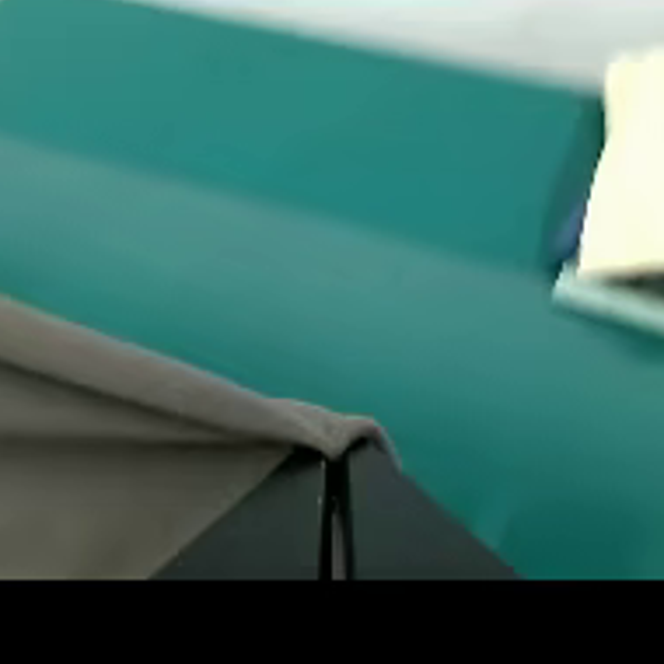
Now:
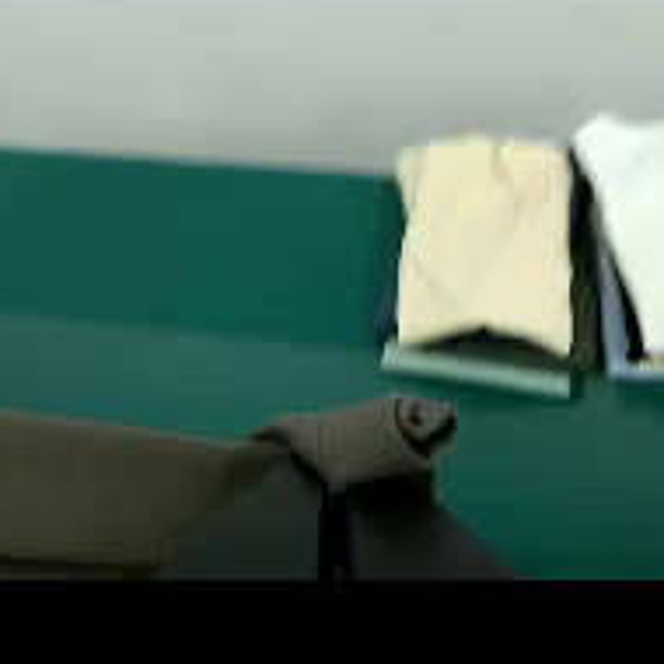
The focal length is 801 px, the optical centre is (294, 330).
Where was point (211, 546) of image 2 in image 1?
on the gripper
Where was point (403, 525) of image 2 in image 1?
on the gripper
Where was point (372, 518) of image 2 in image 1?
on the gripper
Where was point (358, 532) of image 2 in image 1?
on the gripper
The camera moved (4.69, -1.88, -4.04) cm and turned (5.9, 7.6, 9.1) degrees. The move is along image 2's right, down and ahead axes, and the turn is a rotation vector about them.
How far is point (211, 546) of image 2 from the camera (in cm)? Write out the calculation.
Same point in image 1: it moves with the camera, so can't triangulate
Estimated depth ≈ 11.4 cm
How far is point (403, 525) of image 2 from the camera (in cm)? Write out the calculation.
Same point in image 1: it moves with the camera, so can't triangulate
Estimated depth ≈ 11.9 cm
